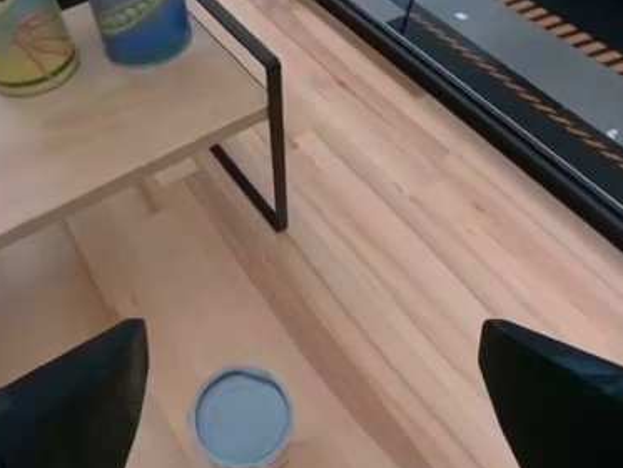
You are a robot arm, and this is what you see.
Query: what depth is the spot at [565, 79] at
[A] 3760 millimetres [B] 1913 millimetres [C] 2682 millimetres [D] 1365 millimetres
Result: B
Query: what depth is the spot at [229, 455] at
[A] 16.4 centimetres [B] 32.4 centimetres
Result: B
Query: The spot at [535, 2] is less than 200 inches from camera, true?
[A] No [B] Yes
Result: B
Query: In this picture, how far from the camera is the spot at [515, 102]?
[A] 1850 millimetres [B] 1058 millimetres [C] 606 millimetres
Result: A
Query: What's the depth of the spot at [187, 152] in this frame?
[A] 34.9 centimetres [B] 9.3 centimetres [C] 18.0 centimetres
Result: A
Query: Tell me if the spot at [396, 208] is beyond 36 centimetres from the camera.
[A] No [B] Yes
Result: B
